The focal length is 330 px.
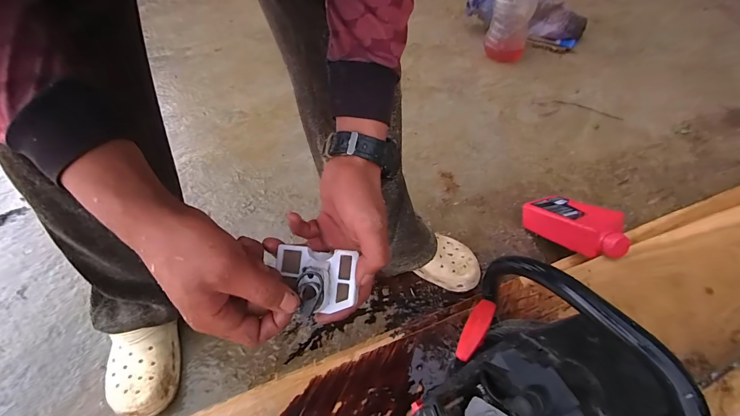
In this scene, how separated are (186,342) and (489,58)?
1466 mm

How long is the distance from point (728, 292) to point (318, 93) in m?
0.776

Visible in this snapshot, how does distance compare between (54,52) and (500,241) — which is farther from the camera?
(500,241)

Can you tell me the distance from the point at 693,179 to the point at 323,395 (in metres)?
1.106

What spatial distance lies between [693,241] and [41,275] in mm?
1409

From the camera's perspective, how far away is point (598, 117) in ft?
3.753

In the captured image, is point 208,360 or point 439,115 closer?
point 208,360

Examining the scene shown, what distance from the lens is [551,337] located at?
0.339 meters

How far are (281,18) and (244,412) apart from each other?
56.7 cm

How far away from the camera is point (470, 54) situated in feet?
4.652

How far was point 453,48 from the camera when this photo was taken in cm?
143.0

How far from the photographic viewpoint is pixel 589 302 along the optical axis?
293 mm

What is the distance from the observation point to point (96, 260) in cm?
51.3

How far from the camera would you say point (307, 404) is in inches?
19.19

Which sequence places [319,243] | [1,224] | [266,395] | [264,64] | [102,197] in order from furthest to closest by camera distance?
1. [264,64]
2. [1,224]
3. [266,395]
4. [319,243]
5. [102,197]

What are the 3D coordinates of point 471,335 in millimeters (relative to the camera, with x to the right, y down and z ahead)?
(110, 139, 361)

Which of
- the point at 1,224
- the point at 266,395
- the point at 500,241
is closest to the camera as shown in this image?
the point at 266,395

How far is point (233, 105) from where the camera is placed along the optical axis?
1244 millimetres

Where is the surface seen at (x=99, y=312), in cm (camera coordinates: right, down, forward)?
(-47.4, 18.2, 58.2)

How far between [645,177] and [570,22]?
2.848 feet

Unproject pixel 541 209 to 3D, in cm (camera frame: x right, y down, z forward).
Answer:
(37.8, 0.3, 73.3)

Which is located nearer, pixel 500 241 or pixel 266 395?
pixel 266 395

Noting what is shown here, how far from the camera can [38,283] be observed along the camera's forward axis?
0.767 meters
